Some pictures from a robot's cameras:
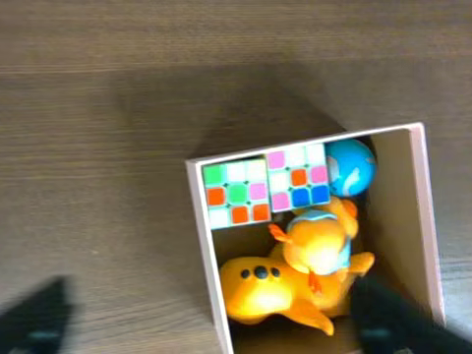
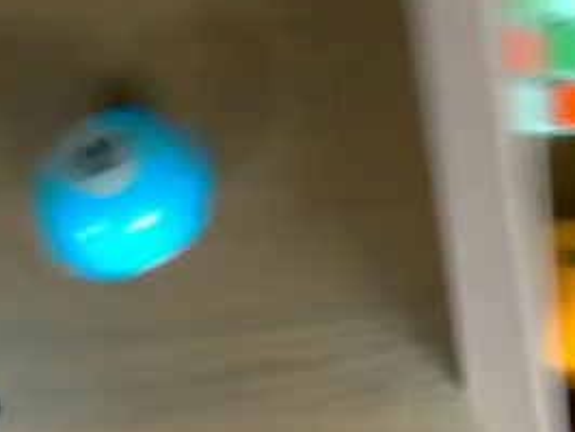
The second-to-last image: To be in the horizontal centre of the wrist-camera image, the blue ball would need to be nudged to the left.
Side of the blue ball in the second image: left.
